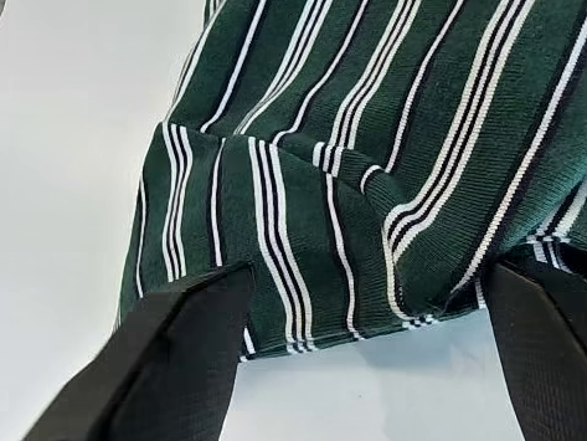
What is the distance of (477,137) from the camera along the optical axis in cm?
10.2

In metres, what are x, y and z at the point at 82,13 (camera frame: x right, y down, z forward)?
(-0.154, -0.152, 0.311)

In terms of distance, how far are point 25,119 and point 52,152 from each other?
0.05 meters

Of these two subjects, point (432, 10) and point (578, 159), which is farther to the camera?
point (432, 10)

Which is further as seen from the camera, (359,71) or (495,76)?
(359,71)

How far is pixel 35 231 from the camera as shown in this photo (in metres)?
0.27

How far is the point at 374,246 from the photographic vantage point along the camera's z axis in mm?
117

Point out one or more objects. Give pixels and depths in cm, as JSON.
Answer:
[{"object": "bunched hem", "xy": [379, 329], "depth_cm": 11.0}]

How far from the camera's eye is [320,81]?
0.520 ft

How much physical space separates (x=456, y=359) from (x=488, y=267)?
43mm

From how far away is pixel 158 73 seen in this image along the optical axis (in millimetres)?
246

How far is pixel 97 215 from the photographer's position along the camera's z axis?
0.782 ft

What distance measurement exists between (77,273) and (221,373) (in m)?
0.18

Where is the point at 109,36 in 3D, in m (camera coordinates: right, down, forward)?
(-0.123, -0.124, 0.284)

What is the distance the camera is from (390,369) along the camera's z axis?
0.12m

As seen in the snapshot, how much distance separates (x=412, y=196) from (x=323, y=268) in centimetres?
3.8

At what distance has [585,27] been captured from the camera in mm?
98

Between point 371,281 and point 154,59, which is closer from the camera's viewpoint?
point 371,281
